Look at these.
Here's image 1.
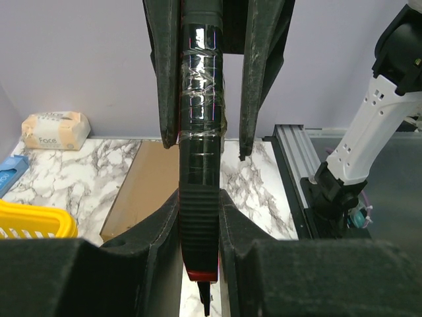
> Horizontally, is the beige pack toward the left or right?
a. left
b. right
a.
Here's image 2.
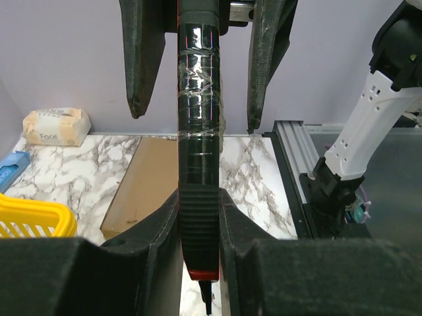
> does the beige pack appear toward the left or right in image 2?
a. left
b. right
a.
